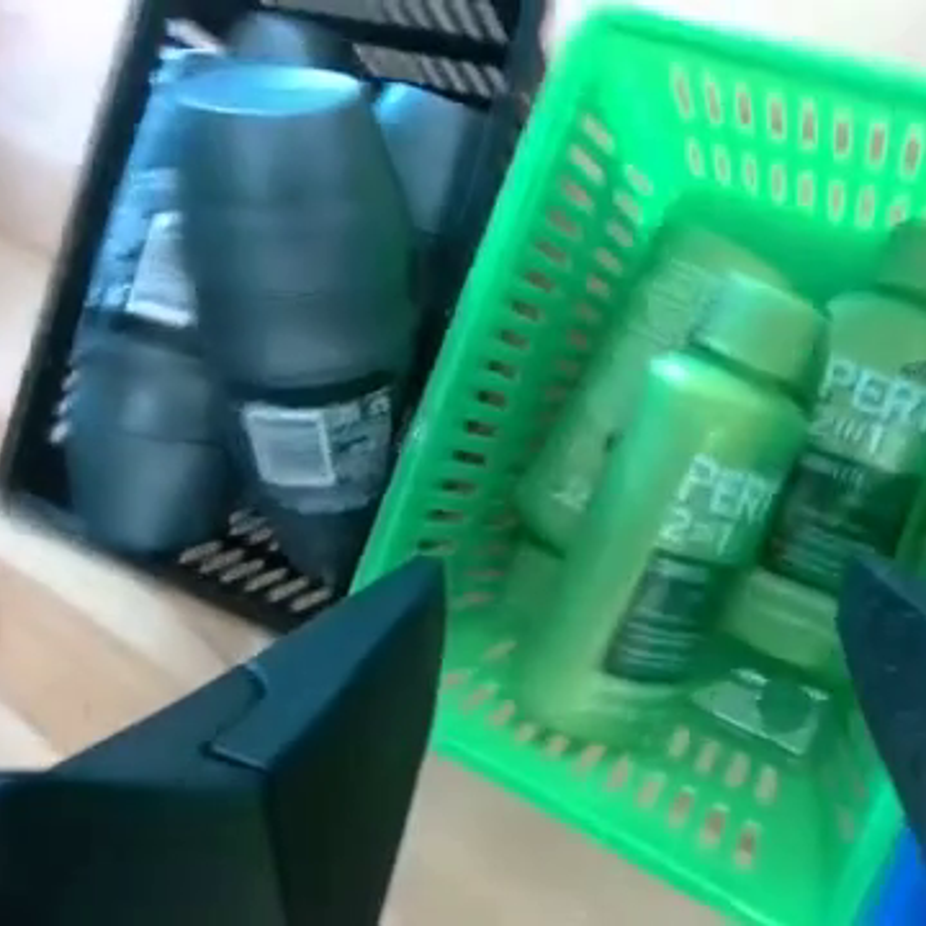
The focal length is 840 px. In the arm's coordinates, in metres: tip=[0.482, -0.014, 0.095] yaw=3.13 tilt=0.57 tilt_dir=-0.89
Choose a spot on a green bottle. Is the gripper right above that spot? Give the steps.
Green bottle: at (675, 523)
Spot straight below the gripper: (773, 570)
Offset right in the image ≈ -0.014 m
Offset up in the image ≈ 0.010 m
Image right, in the arm's axes = (cos(yaw), sin(yaw)) = (cos(3.13), sin(3.13)) = (-1.000, 0.012)
Image up, in the arm's axes = (-sin(yaw), cos(yaw)) = (-0.012, -1.000)
Move = offset right × image right + offset up × image up = -0.014 × (-1.000, 0.012) + 0.010 × (-0.012, -1.000) = (0.014, -0.010) m
New position = tip + move = (0.482, -0.014) + (0.014, -0.010) = (0.496, -0.024) m
Length of the move = √(0.014² + (-0.010)²) = 0.017 m
Lined up (within 0.02 m)? 0.017 < 0.02, so yes
